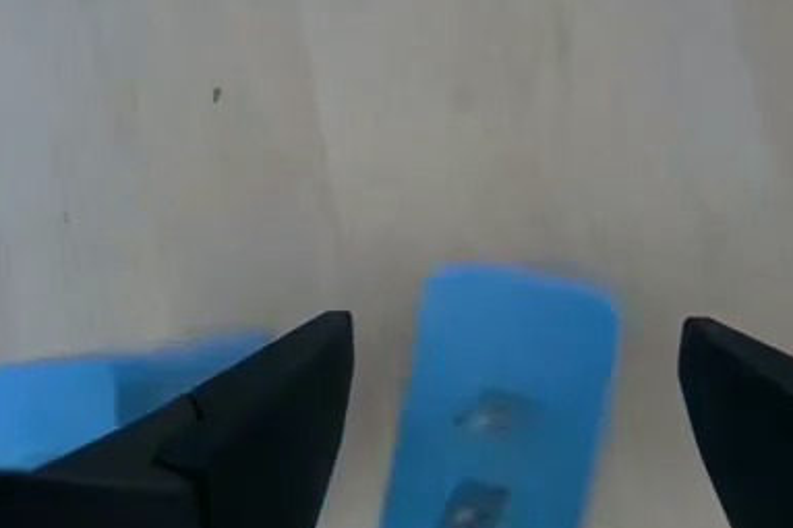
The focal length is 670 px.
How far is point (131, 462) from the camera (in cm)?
6.0
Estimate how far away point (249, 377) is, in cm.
7.9
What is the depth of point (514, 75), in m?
0.146
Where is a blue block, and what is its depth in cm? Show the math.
Position in the image: (512, 382)
Edge pixels: (400, 416), (596, 452)
Span in pixels = √((596 − 400)² + (452 − 416)²) = 199 px
Real span ≈ 2.6 cm
Depth = focal length × real span / span in pixels = 670 × 2.6 / 199 = 8.8 cm
